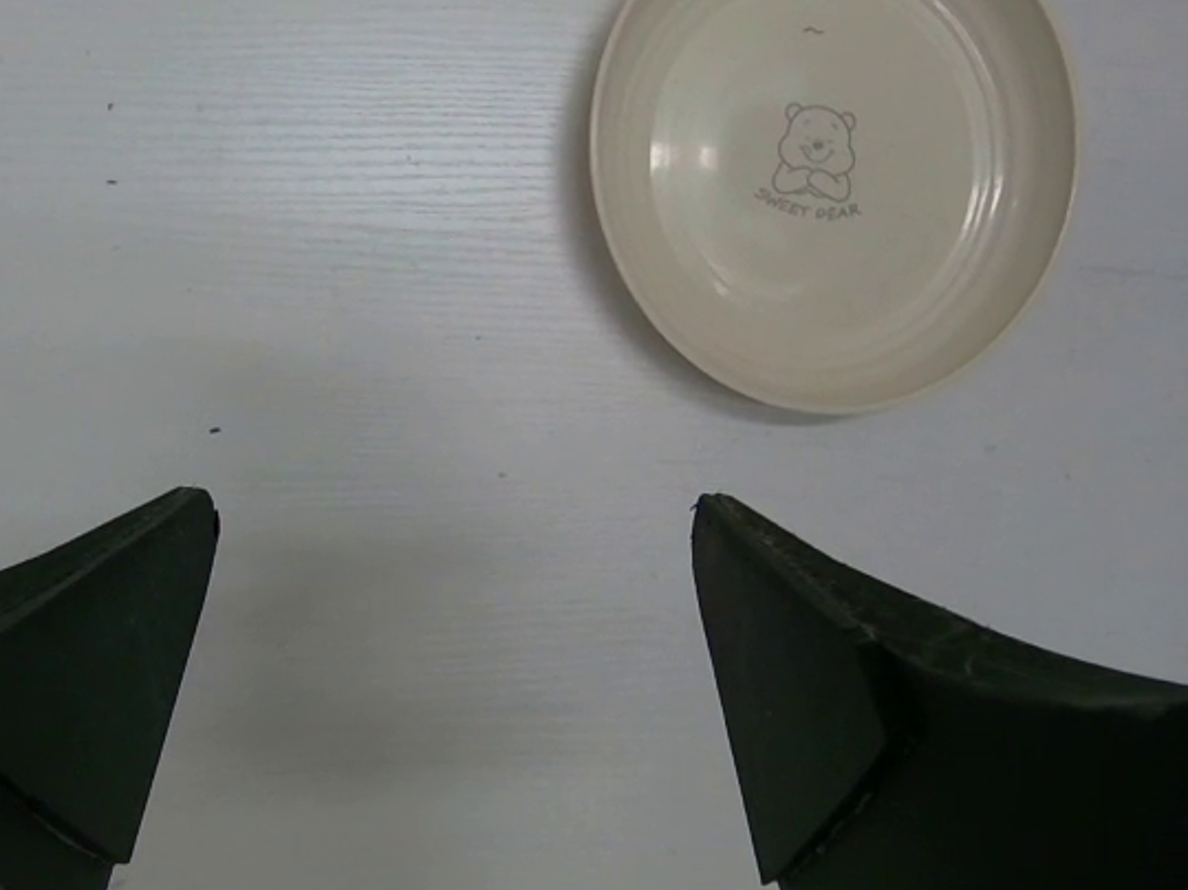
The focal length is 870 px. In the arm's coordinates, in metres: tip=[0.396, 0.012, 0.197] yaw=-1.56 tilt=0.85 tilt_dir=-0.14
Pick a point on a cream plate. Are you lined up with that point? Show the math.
Cream plate: at (827, 144)
Spot straight below the gripper: (387, 438)
Gap right in the picture ≈ 0.174 m
Gap up in the picture ≈ 0.117 m
Picture right, in the arm's axes = (cos(yaw), sin(yaw)) = (cos(-1.56), sin(-1.56)) = (0.011, -1.000)
Picture up, in the arm's axes = (-sin(yaw), cos(yaw)) = (1.000, 0.011)
Move = gap right × picture right + gap up × picture up = 0.174 × (0.011, -1.000) + 0.117 × (1.000, 0.011) = (0.119, -0.173) m
Goal = tip + move = (0.396, 0.012) + (0.119, -0.173) = (0.515, -0.161) m
Length of the move = √(0.119² + (-0.173)²) = 0.210 m
Lined up (within 0.02 m)? 0.210 ≥ 0.02, so no
